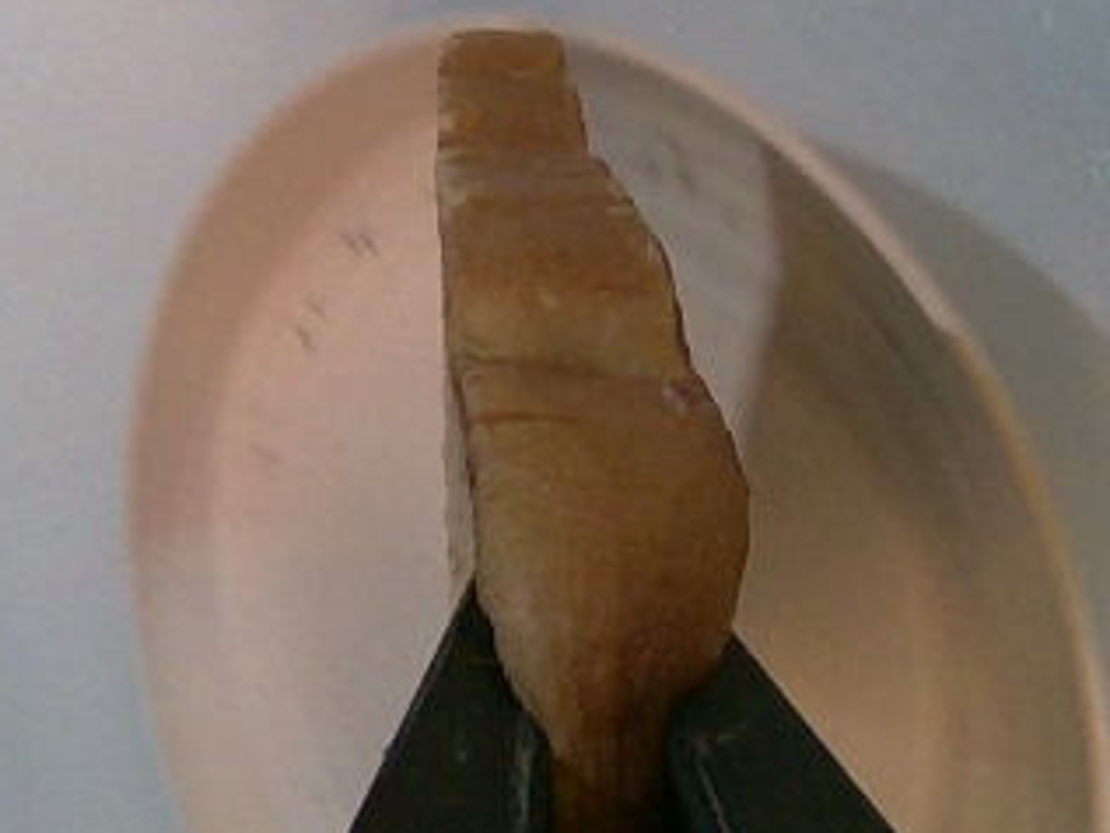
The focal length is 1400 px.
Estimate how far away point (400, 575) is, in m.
0.292
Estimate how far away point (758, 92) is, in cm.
23.8
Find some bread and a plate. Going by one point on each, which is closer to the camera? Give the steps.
Bread: pixel (572, 439), depth ≈ 8.9 cm
Plate: pixel (257, 474), depth ≈ 31.6 cm
Compare the depths: 8.9 < 31.6
Closer to the camera: bread
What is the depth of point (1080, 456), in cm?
20.2
